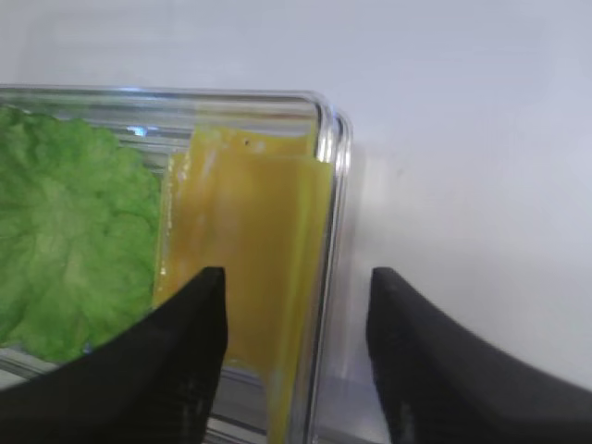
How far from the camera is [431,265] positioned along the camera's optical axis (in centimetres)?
19.4

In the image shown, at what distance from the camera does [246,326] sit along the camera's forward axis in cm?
17.3

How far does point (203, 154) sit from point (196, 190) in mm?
15

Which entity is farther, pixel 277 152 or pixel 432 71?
pixel 432 71

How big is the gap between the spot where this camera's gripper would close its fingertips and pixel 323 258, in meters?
0.035

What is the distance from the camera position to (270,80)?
0.733ft

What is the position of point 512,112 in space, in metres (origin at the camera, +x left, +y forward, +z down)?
(-0.086, 0.184, -0.039)

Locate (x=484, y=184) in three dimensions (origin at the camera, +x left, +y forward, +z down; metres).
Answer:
(-0.076, 0.187, -0.010)

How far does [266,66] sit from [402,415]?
17.8 cm

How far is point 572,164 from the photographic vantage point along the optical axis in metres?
0.176

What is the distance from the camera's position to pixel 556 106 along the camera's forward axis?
0.585 feet

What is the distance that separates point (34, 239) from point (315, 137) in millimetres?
167

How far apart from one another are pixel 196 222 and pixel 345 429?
11.5 centimetres

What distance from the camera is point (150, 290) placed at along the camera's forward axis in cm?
21.4

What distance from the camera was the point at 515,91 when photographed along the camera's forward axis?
0.184 metres

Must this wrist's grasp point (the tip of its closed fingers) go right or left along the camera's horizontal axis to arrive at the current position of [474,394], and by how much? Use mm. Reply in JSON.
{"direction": "right", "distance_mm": 24}

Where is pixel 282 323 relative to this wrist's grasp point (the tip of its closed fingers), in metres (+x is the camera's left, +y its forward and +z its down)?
(0.005, 0.031, 0.014)

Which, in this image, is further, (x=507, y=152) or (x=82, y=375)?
(x=507, y=152)

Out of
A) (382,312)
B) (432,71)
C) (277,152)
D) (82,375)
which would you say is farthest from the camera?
(432,71)

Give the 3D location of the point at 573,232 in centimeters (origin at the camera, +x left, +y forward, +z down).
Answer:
(-10.6, 17.5, 0.9)

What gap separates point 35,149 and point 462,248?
8.17 inches

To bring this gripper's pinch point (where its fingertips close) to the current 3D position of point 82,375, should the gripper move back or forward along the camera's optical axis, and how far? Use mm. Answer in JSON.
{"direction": "back", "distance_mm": 56}

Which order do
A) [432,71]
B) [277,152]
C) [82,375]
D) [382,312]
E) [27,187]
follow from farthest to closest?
[27,187], [432,71], [277,152], [382,312], [82,375]

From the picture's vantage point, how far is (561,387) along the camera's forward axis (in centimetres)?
6.4

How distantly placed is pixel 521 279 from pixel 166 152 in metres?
0.165

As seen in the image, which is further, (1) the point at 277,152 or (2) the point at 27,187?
(2) the point at 27,187

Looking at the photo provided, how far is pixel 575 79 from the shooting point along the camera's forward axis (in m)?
0.176
